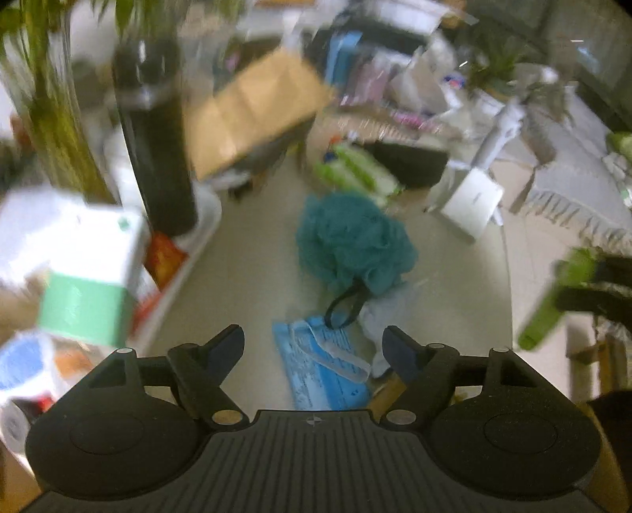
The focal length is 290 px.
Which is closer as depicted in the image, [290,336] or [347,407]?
[347,407]

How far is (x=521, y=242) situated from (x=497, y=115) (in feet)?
3.223

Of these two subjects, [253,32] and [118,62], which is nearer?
[118,62]

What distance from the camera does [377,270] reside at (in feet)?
0.905

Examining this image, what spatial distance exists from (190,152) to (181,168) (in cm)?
7.3

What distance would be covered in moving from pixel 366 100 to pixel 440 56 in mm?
514

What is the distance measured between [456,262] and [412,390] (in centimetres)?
38.0

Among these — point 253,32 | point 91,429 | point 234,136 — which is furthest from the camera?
point 253,32

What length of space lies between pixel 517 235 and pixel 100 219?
1484mm

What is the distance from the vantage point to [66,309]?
18.6cm

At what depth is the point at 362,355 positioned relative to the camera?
0.977ft

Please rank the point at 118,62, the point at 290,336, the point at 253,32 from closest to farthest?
1. the point at 118,62
2. the point at 290,336
3. the point at 253,32

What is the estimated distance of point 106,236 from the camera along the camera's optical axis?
0.739ft

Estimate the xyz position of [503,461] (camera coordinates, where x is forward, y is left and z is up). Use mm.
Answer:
(38, -38, -39)

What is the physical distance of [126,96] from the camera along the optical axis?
0.178 meters

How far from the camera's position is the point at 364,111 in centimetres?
50.4

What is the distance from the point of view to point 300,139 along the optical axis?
44.3 centimetres

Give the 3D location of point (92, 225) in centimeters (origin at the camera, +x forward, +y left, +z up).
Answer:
(22.4, 21.4, 3.6)

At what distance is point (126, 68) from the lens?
16.0 centimetres

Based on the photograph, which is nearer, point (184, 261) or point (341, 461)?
point (341, 461)

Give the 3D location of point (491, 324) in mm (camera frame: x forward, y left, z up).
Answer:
(355, -253, -87)

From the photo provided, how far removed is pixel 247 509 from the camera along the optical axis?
0.111 ft

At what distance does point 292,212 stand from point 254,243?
0.239 feet
